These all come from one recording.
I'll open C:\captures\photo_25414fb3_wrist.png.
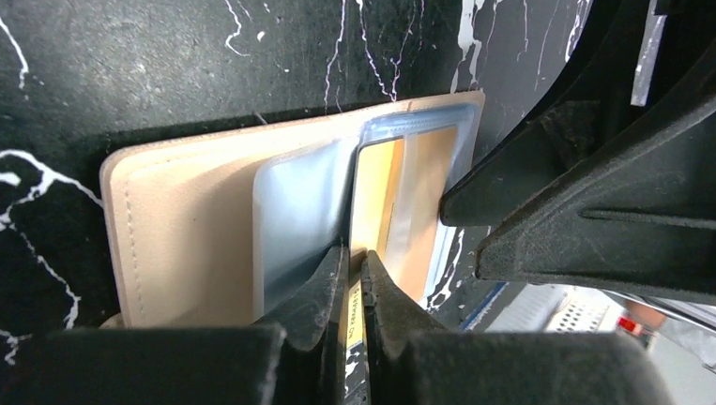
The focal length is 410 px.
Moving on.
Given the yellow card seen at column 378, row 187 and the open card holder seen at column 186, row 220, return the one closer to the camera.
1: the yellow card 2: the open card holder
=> 2
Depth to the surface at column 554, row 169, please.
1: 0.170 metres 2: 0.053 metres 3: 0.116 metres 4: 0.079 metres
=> 1
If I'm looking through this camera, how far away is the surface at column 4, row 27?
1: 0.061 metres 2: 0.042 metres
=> 1
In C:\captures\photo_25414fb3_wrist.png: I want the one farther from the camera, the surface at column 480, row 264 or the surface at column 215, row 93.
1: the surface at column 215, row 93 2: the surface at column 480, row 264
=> 2
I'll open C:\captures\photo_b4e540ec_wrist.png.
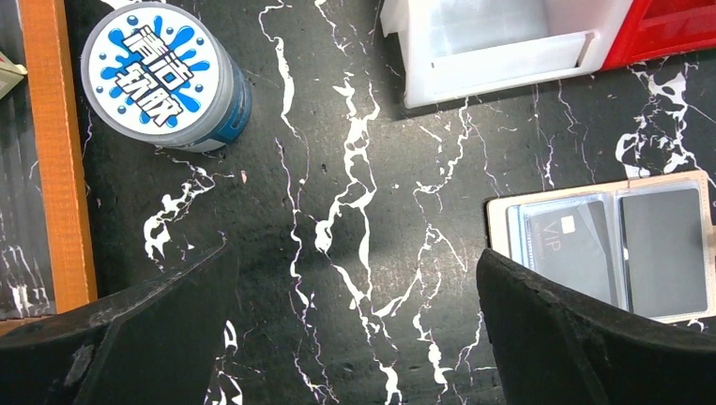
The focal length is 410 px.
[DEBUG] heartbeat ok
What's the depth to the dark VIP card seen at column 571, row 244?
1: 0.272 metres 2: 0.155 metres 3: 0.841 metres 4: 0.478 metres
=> 1
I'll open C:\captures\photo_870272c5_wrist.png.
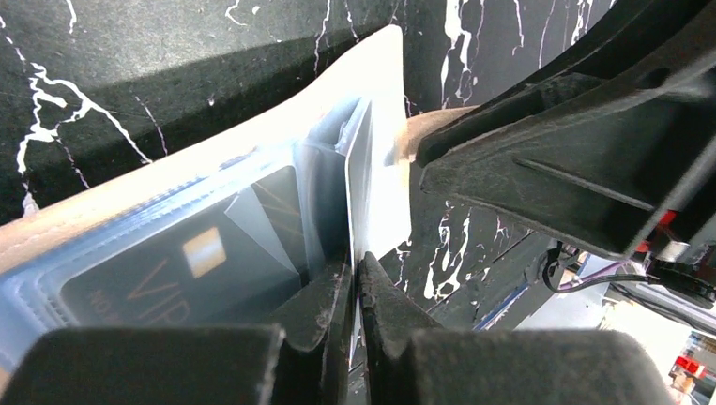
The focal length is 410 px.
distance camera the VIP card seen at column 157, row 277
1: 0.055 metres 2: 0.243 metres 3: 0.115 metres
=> 3
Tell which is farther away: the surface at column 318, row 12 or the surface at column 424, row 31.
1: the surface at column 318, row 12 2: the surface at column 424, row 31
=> 2
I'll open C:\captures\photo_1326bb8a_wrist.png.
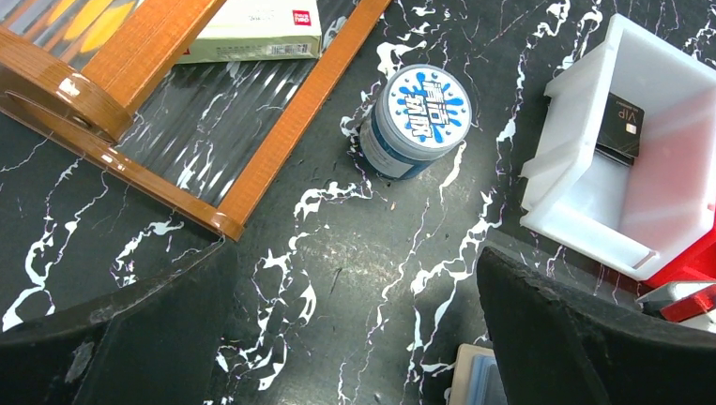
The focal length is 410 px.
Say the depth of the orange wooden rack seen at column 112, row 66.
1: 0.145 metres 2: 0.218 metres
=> 1
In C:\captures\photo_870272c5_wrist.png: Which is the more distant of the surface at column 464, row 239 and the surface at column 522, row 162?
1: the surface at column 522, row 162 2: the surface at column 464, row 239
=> 2
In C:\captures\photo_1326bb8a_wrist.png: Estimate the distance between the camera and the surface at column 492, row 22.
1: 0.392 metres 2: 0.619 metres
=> 1
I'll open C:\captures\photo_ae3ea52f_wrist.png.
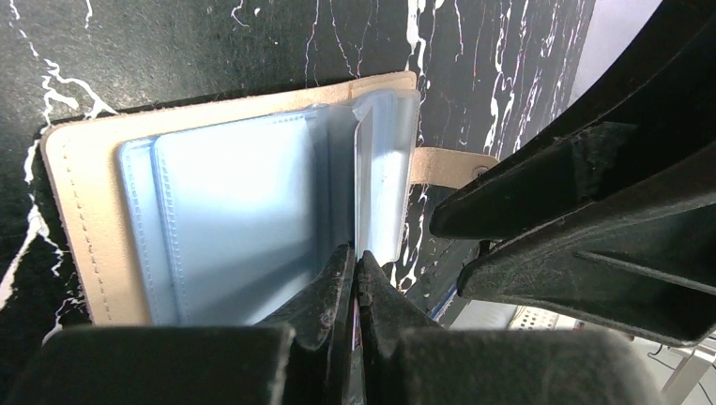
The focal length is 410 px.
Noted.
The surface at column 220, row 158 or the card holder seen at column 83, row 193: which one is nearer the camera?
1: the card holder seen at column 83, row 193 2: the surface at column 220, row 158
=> 1
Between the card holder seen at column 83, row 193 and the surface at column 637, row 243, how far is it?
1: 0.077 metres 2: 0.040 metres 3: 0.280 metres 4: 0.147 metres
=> 4
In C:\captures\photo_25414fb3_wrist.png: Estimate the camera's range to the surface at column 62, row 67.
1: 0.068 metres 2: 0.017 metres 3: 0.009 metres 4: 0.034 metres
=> 1
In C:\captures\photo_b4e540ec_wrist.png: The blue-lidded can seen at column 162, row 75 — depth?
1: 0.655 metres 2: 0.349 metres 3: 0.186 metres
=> 3
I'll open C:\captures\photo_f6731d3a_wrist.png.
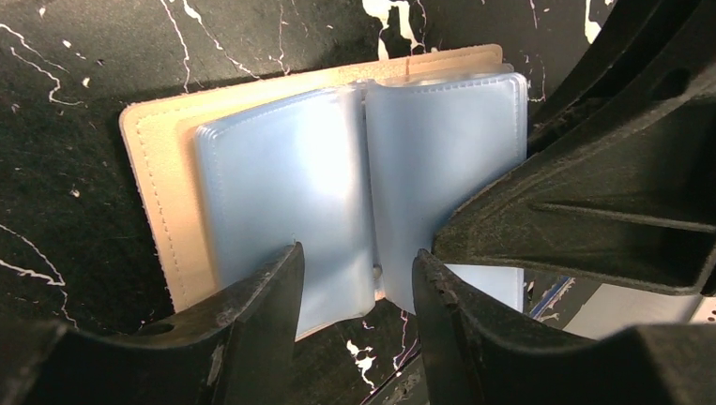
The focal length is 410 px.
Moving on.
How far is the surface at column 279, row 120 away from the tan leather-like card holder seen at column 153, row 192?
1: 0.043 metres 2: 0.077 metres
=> 1
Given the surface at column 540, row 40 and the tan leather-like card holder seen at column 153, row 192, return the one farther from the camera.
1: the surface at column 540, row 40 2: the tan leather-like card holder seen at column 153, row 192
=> 1
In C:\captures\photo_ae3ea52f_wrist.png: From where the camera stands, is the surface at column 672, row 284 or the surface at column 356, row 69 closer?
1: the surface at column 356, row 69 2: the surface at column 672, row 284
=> 2
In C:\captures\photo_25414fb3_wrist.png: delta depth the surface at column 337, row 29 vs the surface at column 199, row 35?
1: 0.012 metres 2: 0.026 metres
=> 2
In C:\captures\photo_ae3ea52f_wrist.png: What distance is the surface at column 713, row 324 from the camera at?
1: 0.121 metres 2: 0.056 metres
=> 1
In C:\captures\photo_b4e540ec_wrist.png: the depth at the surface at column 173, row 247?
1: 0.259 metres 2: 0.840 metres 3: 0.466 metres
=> 1
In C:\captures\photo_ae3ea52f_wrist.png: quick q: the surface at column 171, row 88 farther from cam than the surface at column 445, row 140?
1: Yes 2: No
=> 2
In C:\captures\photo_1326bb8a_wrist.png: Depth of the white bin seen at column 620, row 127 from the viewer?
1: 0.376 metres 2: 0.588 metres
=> 1
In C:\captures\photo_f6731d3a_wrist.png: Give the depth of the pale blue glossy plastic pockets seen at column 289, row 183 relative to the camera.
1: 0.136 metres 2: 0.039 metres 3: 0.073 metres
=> 1
